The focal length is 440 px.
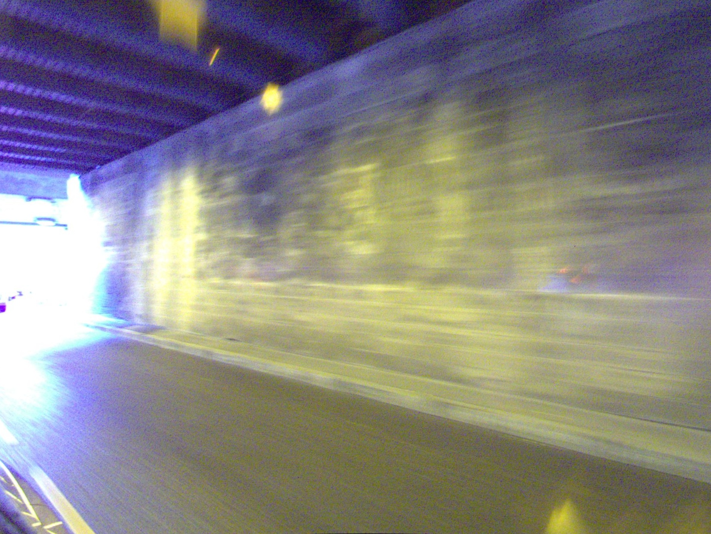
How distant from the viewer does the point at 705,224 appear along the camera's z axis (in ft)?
11.4

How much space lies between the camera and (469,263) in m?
4.93

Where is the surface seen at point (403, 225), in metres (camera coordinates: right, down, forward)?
(0.61, -0.50, 5.59)

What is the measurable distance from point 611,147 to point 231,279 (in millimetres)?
6465

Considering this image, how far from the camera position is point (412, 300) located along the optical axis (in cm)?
546

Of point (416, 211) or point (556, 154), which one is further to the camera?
point (416, 211)

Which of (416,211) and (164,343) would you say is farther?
(164,343)

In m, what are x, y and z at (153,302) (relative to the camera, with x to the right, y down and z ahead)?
(-4.78, 0.81, 10.67)

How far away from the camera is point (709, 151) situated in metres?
3.46

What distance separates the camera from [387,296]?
570cm

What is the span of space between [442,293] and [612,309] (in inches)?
71.1

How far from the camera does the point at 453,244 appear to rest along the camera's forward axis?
5060 mm

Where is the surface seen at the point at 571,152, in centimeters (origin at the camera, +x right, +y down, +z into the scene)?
(210, -108, 424)

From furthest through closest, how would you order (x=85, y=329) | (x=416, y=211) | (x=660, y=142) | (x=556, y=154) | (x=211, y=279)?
(x=85, y=329), (x=211, y=279), (x=416, y=211), (x=556, y=154), (x=660, y=142)

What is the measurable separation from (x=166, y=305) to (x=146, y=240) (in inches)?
75.6

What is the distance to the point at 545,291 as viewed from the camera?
4341 millimetres

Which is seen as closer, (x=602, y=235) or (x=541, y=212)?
(x=602, y=235)

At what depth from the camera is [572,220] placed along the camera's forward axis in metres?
4.17

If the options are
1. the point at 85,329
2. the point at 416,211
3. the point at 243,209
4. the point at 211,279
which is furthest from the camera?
the point at 85,329

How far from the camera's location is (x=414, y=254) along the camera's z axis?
17.9 ft

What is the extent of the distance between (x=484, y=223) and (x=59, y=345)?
956 centimetres

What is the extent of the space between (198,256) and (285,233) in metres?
2.92

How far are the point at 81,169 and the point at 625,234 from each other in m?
16.5
